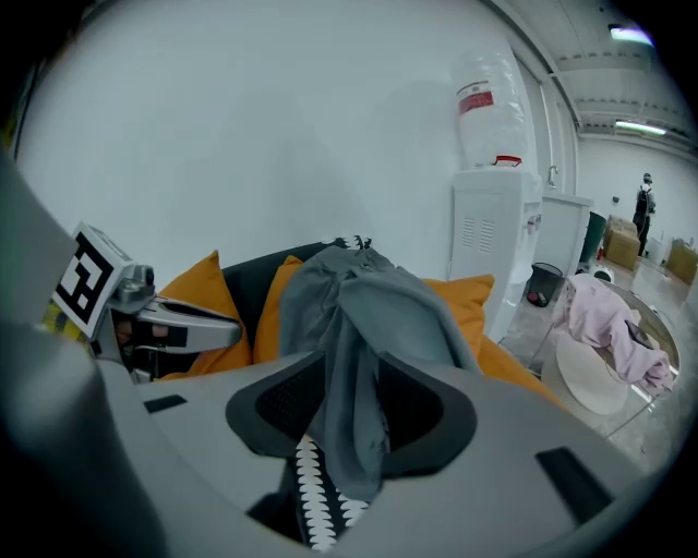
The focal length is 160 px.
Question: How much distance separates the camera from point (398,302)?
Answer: Looks like 183 millimeters.

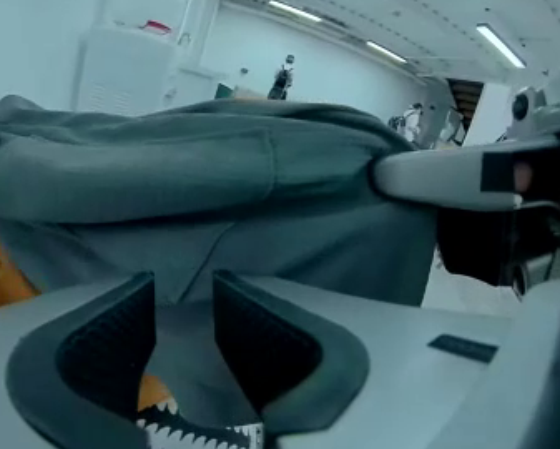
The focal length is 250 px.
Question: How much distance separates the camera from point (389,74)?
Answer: Looks like 5410 millimeters.

